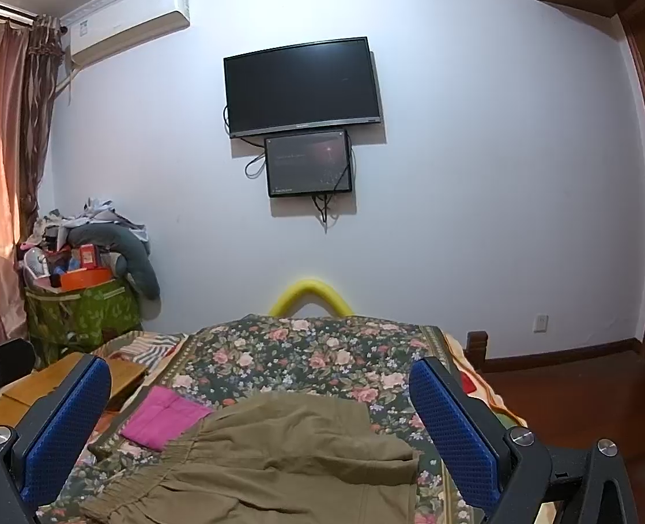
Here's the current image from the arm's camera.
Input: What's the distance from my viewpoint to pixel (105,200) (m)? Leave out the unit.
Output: 1.799
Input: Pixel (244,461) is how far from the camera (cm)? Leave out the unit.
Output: 44.4
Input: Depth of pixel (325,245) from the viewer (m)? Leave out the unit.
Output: 1.722
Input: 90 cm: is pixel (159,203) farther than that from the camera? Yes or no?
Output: yes
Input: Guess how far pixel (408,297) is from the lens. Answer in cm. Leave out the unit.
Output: 171.7
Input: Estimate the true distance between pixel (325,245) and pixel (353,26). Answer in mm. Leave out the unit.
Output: 1133
